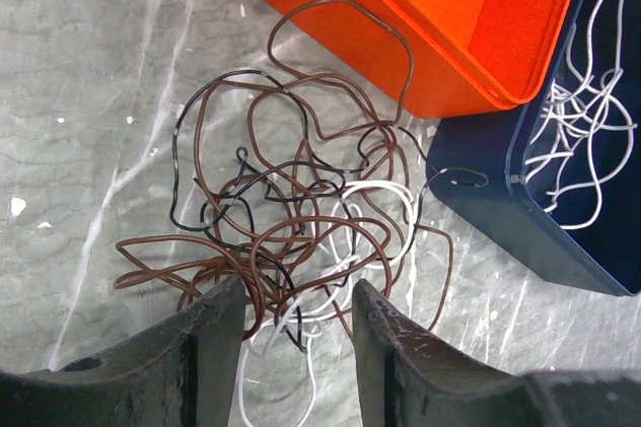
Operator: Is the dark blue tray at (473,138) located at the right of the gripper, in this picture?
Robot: yes
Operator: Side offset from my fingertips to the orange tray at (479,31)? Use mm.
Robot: 100 mm right
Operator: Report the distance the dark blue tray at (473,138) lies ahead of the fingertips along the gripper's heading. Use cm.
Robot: about 10.5 cm
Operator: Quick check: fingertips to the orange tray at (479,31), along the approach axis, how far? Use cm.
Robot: about 17.2 cm
